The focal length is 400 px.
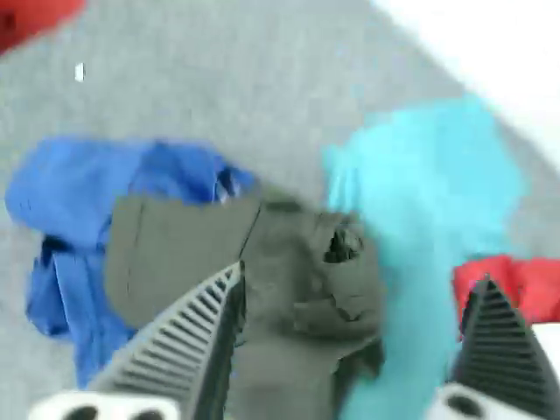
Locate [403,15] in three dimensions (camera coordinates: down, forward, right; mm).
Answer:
(-196, 407, 134)

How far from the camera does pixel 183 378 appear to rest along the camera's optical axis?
0.082 metres

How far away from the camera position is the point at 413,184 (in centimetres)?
34.2

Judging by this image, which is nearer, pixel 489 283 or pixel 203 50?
pixel 489 283

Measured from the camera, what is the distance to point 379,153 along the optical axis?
34.8 centimetres

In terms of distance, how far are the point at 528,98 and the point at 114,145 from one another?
0.376 m

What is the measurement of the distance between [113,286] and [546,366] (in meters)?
0.246

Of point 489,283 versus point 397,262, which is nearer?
point 489,283

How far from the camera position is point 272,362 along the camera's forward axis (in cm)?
25.9

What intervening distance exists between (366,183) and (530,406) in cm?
27.0

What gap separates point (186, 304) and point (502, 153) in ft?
1.240

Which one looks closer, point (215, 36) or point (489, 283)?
point (489, 283)

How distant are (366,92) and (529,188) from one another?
7.18 inches

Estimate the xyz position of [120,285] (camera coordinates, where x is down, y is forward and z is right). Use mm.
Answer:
(52, 265, -101)

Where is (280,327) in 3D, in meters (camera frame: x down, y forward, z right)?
(0.078, 0.260, 0.005)

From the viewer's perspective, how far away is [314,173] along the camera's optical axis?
1.152 feet

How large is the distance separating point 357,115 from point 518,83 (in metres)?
0.156

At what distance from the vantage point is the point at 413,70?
396 millimetres

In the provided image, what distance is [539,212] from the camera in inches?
14.94

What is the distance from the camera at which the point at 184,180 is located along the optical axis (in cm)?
30.0

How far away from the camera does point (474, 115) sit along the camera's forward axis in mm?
386
